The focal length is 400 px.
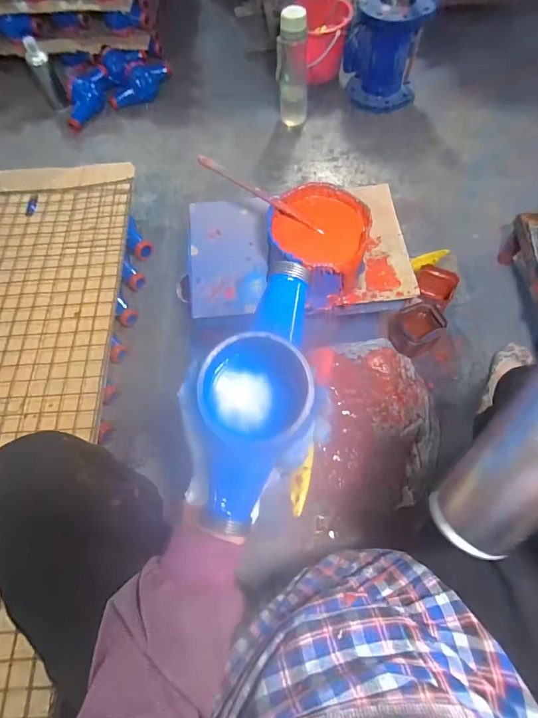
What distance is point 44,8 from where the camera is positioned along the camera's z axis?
114.3cm

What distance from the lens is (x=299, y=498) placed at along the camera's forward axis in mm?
336

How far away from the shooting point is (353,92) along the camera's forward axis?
1.195 meters

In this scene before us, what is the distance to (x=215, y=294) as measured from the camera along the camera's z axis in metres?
0.665

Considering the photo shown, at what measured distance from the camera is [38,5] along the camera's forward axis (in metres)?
1.136

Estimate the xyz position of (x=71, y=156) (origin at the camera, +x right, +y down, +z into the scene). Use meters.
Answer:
(-0.579, -0.593, 1.166)

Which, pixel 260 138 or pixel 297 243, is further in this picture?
pixel 260 138

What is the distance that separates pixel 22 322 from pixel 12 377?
0.125 meters

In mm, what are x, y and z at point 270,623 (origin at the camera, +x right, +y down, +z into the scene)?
(2, 272, 409)

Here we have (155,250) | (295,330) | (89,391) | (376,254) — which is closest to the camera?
(295,330)

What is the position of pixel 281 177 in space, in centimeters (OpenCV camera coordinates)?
(3.5, -51.1, 111.9)

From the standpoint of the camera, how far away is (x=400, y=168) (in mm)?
1116

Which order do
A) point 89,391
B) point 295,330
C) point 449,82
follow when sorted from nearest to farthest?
point 295,330, point 89,391, point 449,82

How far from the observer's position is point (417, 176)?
1.095 meters

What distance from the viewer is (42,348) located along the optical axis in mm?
806

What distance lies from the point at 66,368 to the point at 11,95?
1.049 metres

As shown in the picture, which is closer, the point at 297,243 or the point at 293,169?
the point at 297,243

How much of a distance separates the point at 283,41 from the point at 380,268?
756 millimetres

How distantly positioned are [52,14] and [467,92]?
129.5 cm

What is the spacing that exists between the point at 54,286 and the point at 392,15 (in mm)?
1067

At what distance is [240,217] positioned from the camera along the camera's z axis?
0.733m

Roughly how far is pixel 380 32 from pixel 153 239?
2.638 ft
